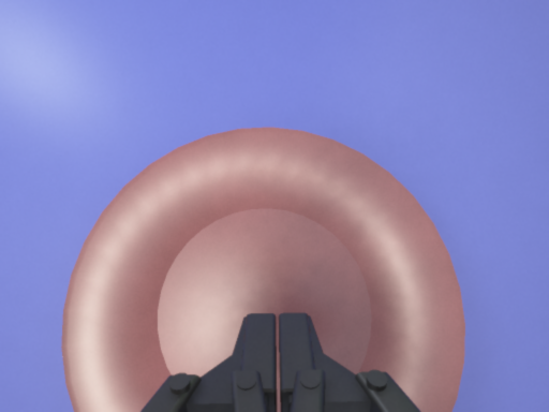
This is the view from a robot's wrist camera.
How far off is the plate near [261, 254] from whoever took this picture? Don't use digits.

Eighteen centimetres

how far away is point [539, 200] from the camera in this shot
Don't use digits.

Nineteen centimetres

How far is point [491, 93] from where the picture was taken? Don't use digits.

Twenty centimetres

